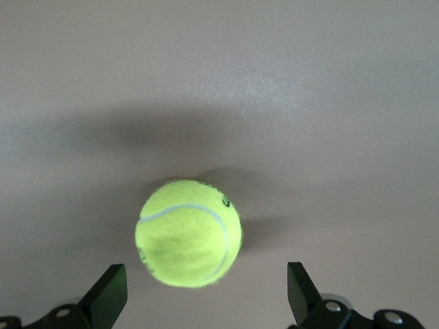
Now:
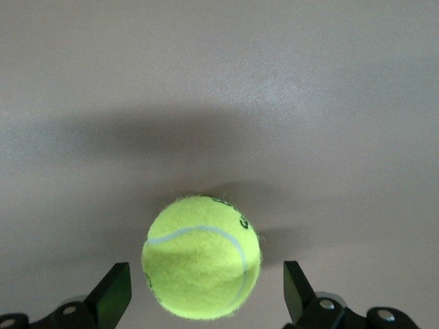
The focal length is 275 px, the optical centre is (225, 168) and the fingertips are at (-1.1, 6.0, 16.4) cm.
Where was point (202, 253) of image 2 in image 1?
[188, 226]
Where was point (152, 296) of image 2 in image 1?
[145, 268]
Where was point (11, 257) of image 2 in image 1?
[12, 241]
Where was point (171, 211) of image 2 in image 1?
[161, 192]
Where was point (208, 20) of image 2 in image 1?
[193, 20]
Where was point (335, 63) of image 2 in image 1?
[307, 60]
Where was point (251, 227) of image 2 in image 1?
[232, 206]
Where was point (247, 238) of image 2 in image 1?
[229, 214]
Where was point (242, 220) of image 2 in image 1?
[224, 200]
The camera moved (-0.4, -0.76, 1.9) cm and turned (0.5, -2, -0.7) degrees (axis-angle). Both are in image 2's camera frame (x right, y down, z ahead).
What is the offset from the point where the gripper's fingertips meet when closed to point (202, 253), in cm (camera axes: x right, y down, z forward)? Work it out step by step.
In image 1: (188, 226)
Lens distortion: small
Corrected for the turn = (188, 226) rotated by (-0.5, 2, 0.7) degrees = (197, 228)
Parallax in y = 228 - 253 = -25 px
Pixels from centre = 228 - 168 = 60 px
Depth = (focal length × move down - pixels from centre × move ahead) / parallax = (275 × (-0.76) - 60 × 1.9) / (-25) = (-209 - 114) / (-25) = -323 / (-25) = 12.9 cm
Right of the camera = (x - centre x) × depth / focal length = (202 - 225) × 12.9 / 275 = -1.1 cm
Down from the camera = (y - centre y) × depth / focal length = (253 - 168) × 12.9 / 275 = 4.0 cm
Offset = (right, down, depth) - fingertips = (-1.1, 4.0, 12.9) - (-1.1, 6.0, 16.4) = (0.0, -2.0, -3.5) cm
Would the fingertips close on that exact spot? no
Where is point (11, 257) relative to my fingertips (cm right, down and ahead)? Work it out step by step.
In image 1: (12, 241)
Lens distortion: small
Corrected for the turn = (12, 241) rotated by (-0.5, 2, 0.7) degrees = (26, 239)
Parallax in y = 239 - 257 = -18 px
Pixels from centre = 239 - 168 = 71 px
Depth = (focal length × move down - pixels from centre × move ahead) / parallax = (275 × (-0.76) - 71 × 1.9) / (-18) = (-209 - 134.9) / (-18) = -343.9 / (-18) = 19.1 cm
Right of the camera ≈ -15.0 cm
Down from the camera ≈ 6.3 cm
Offset = (right, down, depth) - fingertips = (-15.0, 6.3, 19.1) - (-1.1, 6.0, 16.4) = (-13.9, 0.3, 2.7) cm
Would the fingertips close on that exact spot? no
